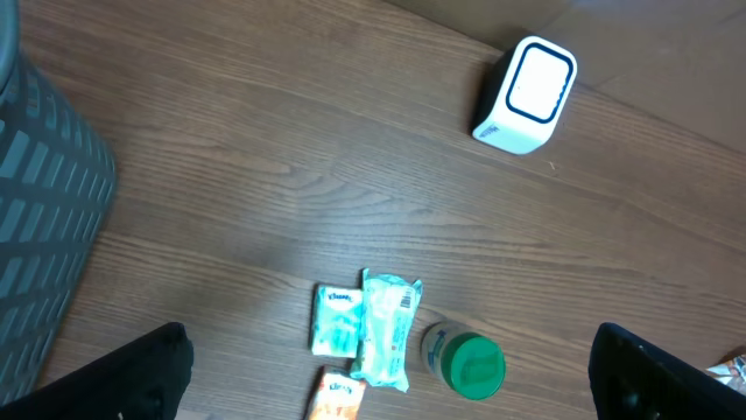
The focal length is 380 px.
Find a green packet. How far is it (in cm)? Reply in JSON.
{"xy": [392, 296], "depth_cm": 44.4}
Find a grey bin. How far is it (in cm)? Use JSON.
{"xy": [58, 169], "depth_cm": 26.3}
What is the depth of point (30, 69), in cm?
23.3
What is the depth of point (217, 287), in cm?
41.6
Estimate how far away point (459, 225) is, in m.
0.50
